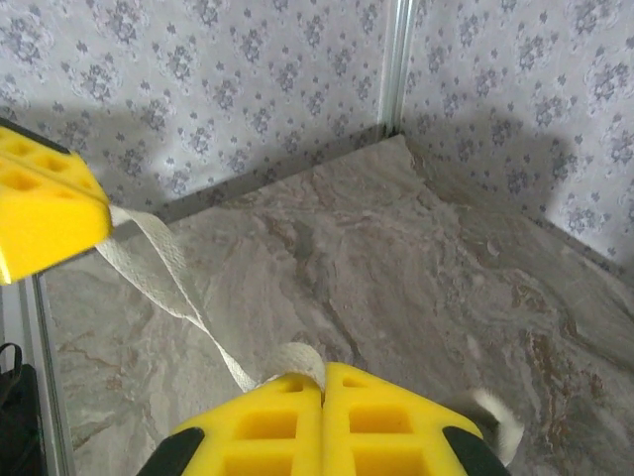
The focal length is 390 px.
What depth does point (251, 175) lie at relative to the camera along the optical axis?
761 mm

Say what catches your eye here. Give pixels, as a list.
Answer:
- lace (159,269)

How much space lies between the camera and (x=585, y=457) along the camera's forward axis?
393 millimetres

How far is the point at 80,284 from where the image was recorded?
56.5cm

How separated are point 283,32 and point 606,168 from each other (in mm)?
518

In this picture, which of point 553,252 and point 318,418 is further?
point 553,252

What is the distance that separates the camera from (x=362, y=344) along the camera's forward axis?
488 mm

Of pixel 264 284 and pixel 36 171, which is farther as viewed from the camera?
pixel 264 284

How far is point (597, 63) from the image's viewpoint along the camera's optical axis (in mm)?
488

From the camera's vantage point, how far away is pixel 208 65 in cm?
58.7

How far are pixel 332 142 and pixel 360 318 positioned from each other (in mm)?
442

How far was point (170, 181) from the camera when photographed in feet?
2.212

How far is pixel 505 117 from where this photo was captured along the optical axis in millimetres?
628

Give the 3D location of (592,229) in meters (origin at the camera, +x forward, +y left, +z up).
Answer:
(0.578, -0.414, 0.013)

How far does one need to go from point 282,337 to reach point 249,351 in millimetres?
45

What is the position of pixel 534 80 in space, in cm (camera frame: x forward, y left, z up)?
(56.4, -31.8, 23.2)

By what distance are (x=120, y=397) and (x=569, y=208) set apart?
0.679 meters

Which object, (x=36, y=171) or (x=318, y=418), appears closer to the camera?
(x=318, y=418)
